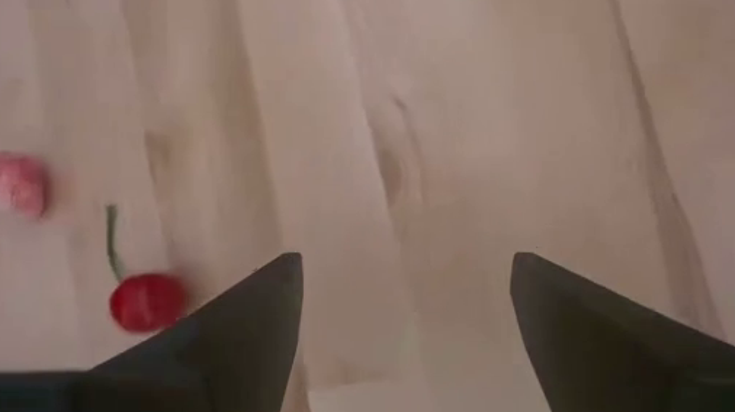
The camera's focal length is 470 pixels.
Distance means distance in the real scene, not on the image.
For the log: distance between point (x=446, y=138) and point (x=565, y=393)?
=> about 10.2 centimeters
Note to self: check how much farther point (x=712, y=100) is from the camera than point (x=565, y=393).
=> about 6.6 centimeters
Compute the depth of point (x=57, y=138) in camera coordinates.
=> about 20.4 centimeters
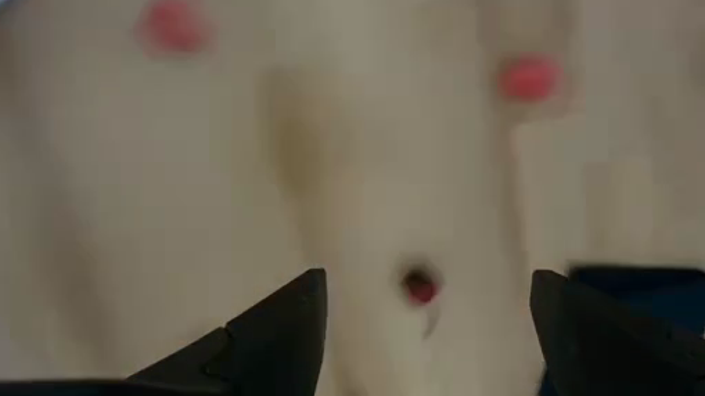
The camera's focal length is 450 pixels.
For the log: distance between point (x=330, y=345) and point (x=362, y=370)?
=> about 2.9 centimeters
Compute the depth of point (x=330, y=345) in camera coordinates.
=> about 28.7 centimeters
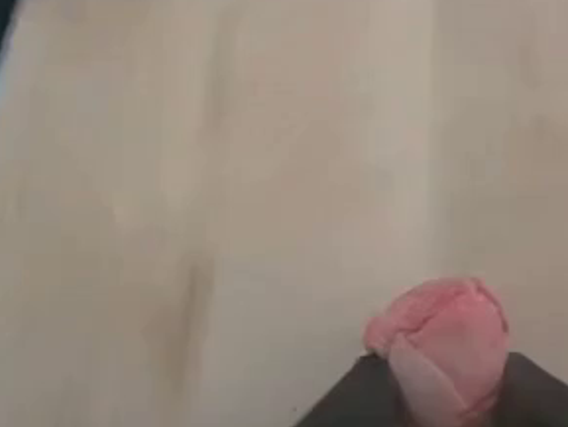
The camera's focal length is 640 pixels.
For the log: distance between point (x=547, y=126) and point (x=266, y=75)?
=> about 6.6 centimeters
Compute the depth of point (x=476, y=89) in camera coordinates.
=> about 14.4 centimeters
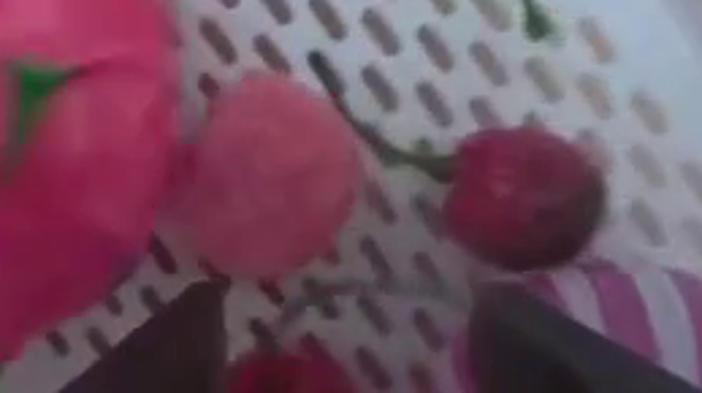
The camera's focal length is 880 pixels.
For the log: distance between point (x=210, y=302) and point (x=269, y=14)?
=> about 6.8 centimeters
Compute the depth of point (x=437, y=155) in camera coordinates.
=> about 15.9 centimeters
